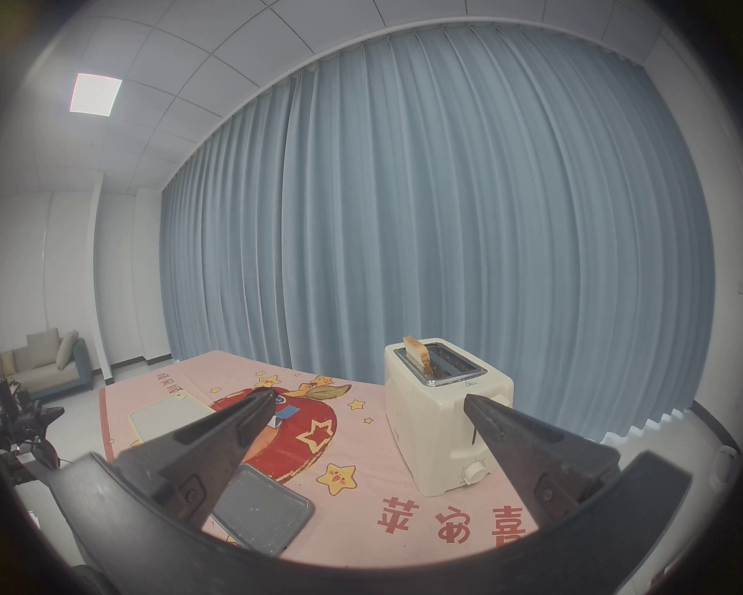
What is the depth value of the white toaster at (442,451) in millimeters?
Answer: 191 mm
